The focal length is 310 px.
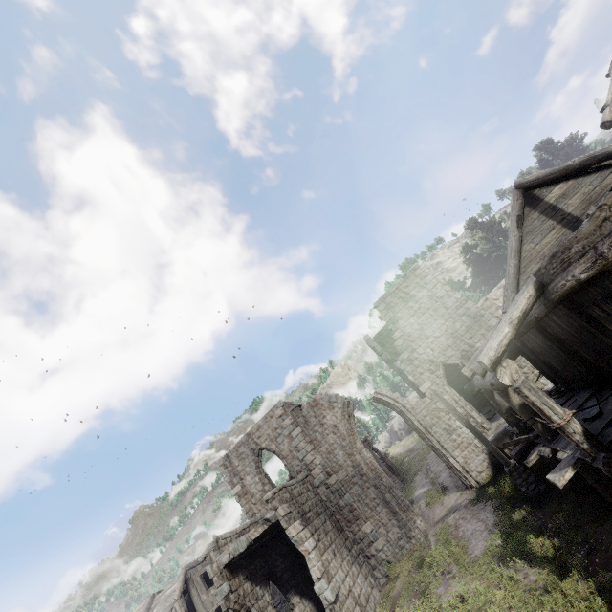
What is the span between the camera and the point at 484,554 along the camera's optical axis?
10.6 metres

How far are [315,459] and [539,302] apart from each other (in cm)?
1510

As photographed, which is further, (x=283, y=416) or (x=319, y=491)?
(x=283, y=416)

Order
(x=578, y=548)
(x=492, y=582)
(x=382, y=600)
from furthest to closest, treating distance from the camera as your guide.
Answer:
1. (x=382, y=600)
2. (x=492, y=582)
3. (x=578, y=548)

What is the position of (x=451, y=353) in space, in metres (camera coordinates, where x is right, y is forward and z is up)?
(8.69, 18.23, -2.82)

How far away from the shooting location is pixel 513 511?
11.6 metres

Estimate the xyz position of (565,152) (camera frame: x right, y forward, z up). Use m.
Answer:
(45.34, 53.44, 26.80)

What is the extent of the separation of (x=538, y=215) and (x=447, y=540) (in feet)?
46.6

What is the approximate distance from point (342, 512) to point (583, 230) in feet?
57.5

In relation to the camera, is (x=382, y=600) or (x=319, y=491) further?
(x=319, y=491)

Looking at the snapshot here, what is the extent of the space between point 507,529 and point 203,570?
19889mm

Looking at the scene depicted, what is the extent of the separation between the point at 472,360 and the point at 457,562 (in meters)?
7.70

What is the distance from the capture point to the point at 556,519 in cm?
947

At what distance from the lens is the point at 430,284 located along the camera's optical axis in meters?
20.0

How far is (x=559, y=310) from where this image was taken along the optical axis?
24.3 ft

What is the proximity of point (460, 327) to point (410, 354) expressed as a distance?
11.0 ft

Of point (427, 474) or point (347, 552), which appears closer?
point (347, 552)

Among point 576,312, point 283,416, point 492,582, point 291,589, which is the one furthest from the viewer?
point 283,416

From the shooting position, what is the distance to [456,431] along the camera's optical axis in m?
16.8

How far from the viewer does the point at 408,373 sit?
61.3ft

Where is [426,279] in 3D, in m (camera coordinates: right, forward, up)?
(8.01, 20.25, 1.74)

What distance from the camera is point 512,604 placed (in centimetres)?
797

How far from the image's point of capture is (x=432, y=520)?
16.3m
